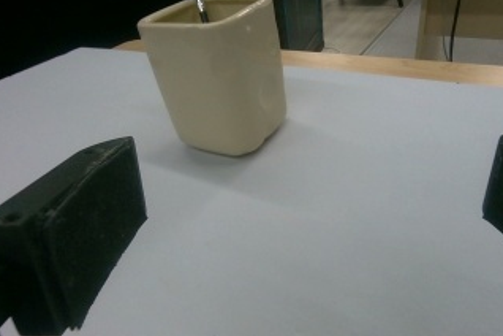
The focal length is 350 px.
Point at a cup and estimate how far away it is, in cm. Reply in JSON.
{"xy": [217, 70], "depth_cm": 22.9}
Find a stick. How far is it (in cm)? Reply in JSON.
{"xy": [200, 3], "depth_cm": 27.9}
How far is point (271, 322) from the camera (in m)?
0.168
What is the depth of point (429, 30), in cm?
142.7
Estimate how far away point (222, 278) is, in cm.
19.2
